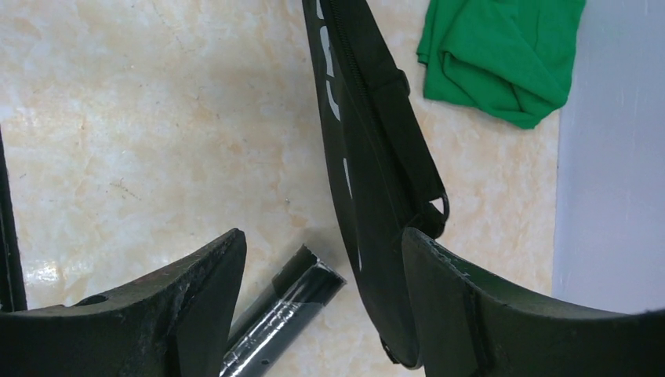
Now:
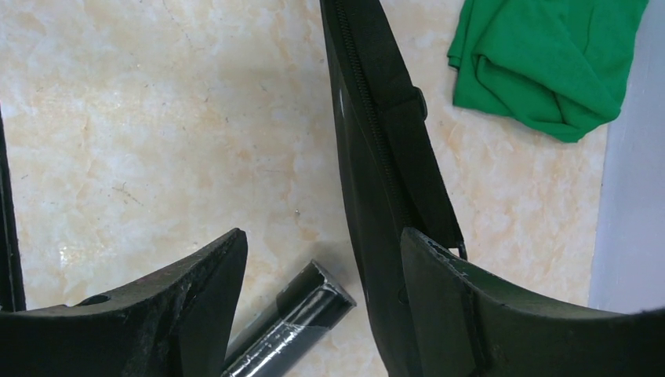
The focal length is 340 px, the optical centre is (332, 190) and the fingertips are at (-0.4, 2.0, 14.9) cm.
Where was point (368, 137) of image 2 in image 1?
[359, 112]
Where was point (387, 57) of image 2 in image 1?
[373, 45]
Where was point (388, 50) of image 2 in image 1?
[374, 39]
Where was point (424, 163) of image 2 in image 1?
[413, 136]
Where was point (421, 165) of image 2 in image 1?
[410, 137]
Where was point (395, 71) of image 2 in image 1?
[381, 57]
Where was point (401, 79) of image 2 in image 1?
[387, 63]
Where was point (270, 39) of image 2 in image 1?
[255, 41]
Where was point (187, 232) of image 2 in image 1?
[183, 224]
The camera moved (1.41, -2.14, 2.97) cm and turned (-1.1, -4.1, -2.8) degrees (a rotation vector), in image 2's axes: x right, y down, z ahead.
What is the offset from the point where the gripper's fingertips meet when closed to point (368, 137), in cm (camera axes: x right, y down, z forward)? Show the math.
Same point in image 1: (359, 112)
Lens distortion: small
With the camera's turn undone = (359, 112) rotated by (1.1, 4.1, 2.8) degrees = (388, 106)
Disparity in y = 106 - 137 = -31 px
Pixels from centre = 106 - 190 = -84 px
Depth = (focal length * move down - pixels from centre * move ahead) / disparity = (340 * (-2.14) - (-84) * 2.97) / (-31) = (-727.6 - (-249.48)) / (-31) = -478.12 / (-31) = 15.4 cm
Right of the camera = (x - centre x) * depth / focal length = (368 - 332) * 15.4 / 340 = 1.6 cm
Down from the camera = (y - centre y) * depth / focal length = (137 - 190) * 15.4 / 340 = -2.4 cm
Offset = (right, down, depth) - fingertips = (1.6, -2.4, 15.4) - (-0.4, 2.0, 14.9) = (2.0, -4.4, 0.5) cm
Between the fingers? no
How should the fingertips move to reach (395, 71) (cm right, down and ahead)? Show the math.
Same point in image 1: (381, 57)
Lens distortion: small
With the camera's turn undone = (381, 57) rotated by (1.1, 4.1, 2.8) degrees = (413, 51)
Disparity in y = 51 - 71 = -20 px
Pixels from centre = 51 - 190 = -139 px
Depth = (focal length * move down - pixels from centre * move ahead) / disparity = (340 * (-2.14) - (-139) * 2.97) / (-20) = (-727.6 - (-412.83)) / (-20) = -314.77 / (-20) = 15.7 cm
Right of the camera = (x - centre x) * depth / focal length = (395 - 332) * 15.7 / 340 = 2.9 cm
Down from the camera = (y - centre y) * depth / focal length = (71 - 190) * 15.7 / 340 = -5.5 cm
Offset = (right, down, depth) - fingertips = (2.9, -5.5, 15.7) - (-0.4, 2.0, 14.9) = (3.3, -7.5, 0.8) cm
Between the fingers? no
